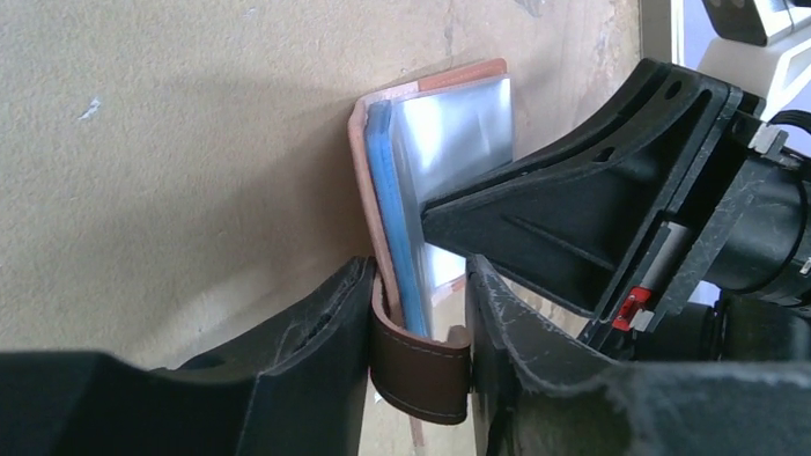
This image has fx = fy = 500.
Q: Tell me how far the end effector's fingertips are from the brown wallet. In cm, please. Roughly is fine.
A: about 4 cm
